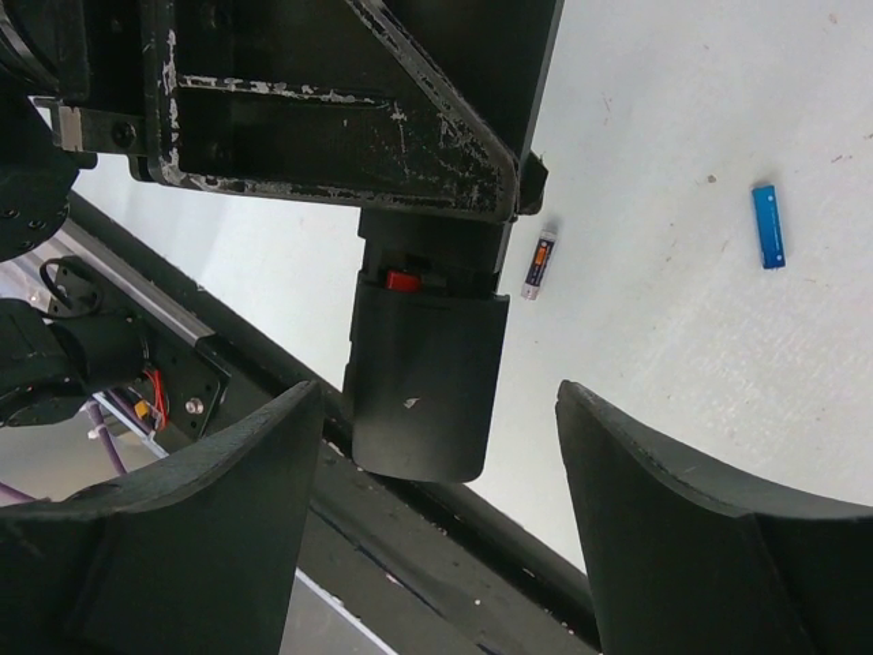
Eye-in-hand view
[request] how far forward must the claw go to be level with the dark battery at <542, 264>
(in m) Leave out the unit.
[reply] 0.153
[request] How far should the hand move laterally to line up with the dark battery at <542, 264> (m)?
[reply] right 0.061
